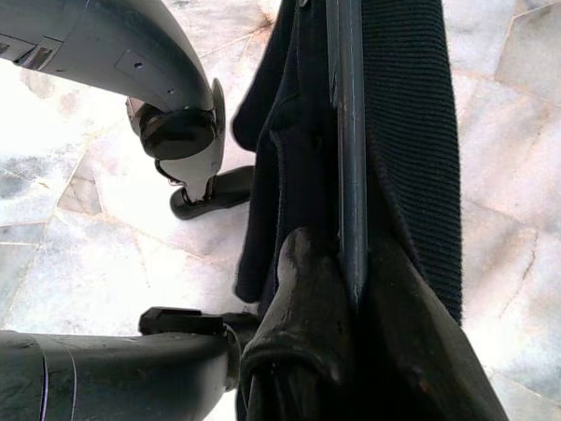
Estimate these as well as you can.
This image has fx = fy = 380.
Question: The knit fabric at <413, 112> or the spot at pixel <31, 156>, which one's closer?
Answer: knit fabric at <413, 112>

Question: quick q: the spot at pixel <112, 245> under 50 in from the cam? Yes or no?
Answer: yes

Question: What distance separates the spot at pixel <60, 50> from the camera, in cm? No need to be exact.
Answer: 24

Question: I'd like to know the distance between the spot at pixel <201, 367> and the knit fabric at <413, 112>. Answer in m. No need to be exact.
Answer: 0.27

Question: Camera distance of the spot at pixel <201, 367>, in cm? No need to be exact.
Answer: 31

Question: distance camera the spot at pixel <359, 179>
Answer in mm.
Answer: 77

